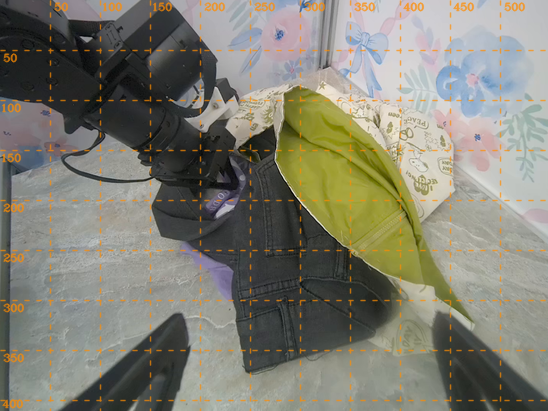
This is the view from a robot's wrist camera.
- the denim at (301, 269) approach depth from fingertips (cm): 17.1
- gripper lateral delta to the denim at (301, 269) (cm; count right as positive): -0.9
